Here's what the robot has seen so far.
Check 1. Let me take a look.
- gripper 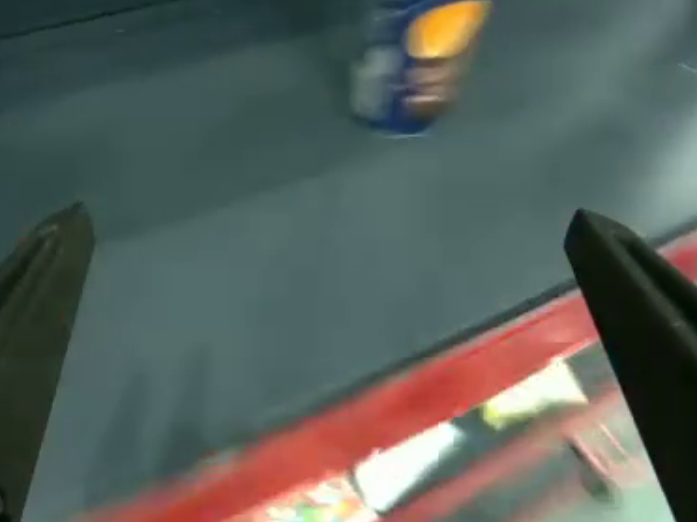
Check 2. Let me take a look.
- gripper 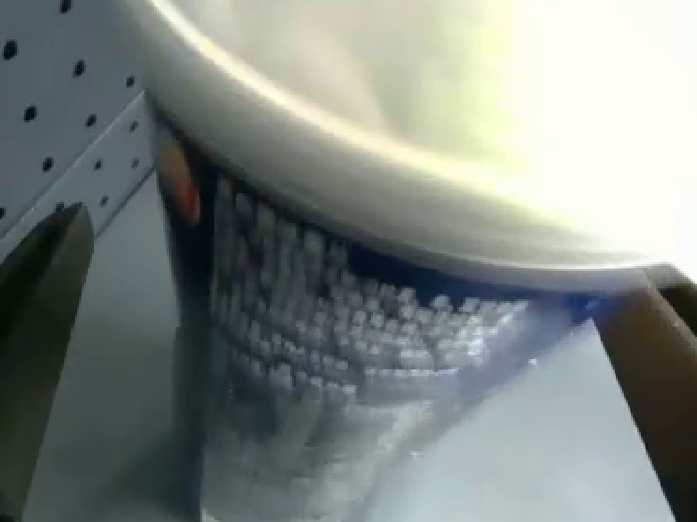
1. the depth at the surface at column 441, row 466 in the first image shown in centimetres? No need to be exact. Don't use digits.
Seventy-two centimetres
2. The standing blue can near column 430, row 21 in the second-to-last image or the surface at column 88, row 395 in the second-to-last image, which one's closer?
The surface at column 88, row 395 in the second-to-last image
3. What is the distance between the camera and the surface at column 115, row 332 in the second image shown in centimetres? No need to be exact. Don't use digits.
Twenty-four centimetres
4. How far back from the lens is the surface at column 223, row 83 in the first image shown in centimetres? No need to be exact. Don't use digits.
Forty-five centimetres
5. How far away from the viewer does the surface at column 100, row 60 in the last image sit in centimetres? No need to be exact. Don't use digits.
Twenty-two centimetres
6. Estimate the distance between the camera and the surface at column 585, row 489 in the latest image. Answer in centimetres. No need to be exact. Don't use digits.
Twenty-five centimetres
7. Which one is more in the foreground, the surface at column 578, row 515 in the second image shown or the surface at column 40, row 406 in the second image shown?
The surface at column 40, row 406 in the second image shown
